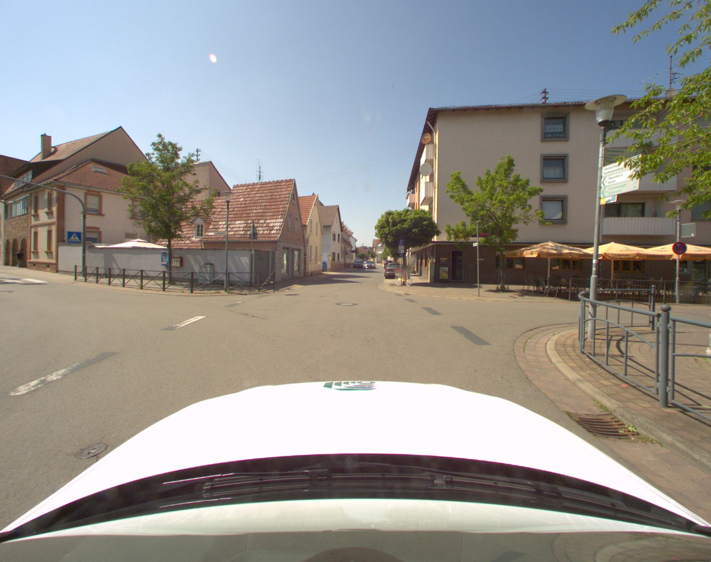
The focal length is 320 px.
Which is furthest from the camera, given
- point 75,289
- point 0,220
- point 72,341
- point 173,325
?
point 0,220

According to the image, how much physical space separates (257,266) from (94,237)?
19.2 meters

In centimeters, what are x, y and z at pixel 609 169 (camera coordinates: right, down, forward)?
(499, -218, 630)

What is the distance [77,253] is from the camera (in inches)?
849

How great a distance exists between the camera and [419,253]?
114 feet

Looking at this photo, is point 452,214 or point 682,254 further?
point 452,214

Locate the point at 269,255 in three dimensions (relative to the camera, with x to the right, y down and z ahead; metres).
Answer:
(-5.41, -1.56, 19.53)

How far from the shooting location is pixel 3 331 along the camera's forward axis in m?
6.68

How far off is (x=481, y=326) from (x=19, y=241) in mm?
42898

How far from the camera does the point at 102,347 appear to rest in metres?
5.48

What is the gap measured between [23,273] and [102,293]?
19488 mm

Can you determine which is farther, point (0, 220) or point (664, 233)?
point (0, 220)

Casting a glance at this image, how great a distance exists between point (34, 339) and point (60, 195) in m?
26.3

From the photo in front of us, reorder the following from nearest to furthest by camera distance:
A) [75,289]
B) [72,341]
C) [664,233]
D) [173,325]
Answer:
[72,341], [173,325], [75,289], [664,233]

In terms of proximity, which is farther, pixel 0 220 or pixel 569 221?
pixel 0 220

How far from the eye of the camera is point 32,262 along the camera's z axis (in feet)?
89.1

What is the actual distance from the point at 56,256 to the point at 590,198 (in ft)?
131

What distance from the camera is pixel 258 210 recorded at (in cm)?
2307

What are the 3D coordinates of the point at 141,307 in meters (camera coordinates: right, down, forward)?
(-6.74, 0.82, 9.82)

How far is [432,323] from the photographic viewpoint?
7711 millimetres

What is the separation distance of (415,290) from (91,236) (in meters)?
27.6

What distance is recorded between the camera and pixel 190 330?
669cm

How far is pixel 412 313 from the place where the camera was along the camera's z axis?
9067mm
